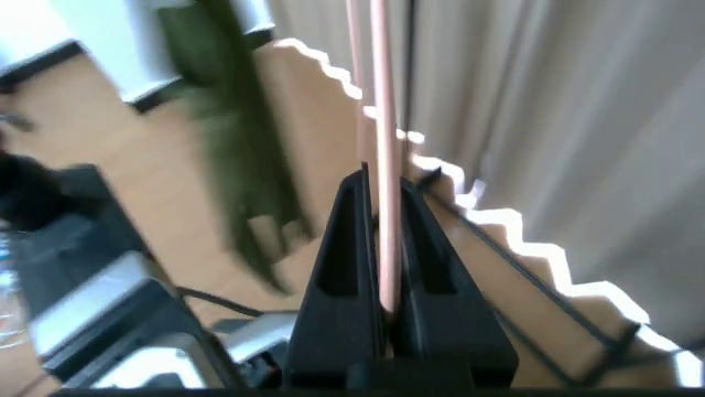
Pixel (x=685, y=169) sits 64.1 cm from the camera.
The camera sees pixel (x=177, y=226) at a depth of 137.0 cm.
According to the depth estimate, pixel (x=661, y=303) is 90.6 cm from the camera.
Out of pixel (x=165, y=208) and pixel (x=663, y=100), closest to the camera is pixel (x=663, y=100).
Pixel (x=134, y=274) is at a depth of 42.3 cm.
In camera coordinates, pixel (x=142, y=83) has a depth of 165.9 cm.
